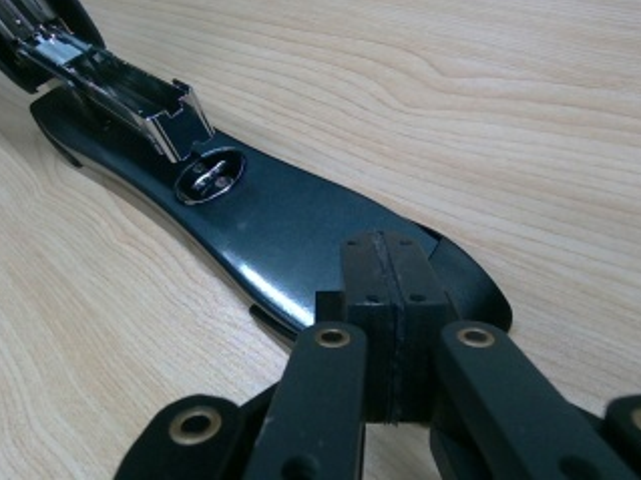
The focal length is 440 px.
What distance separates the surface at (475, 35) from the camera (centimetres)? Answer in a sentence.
From where the picture was taken, the surface at (475, 35) is about 20.3 cm away.
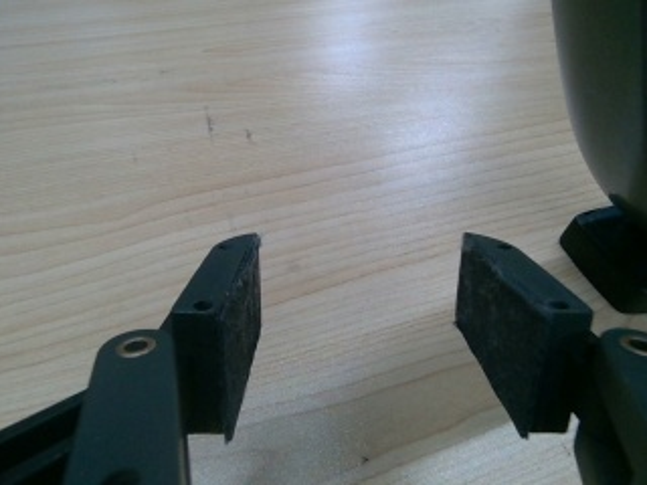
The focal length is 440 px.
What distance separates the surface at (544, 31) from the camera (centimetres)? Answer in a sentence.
From where the picture was taken, the surface at (544, 31) is about 37.1 cm away.
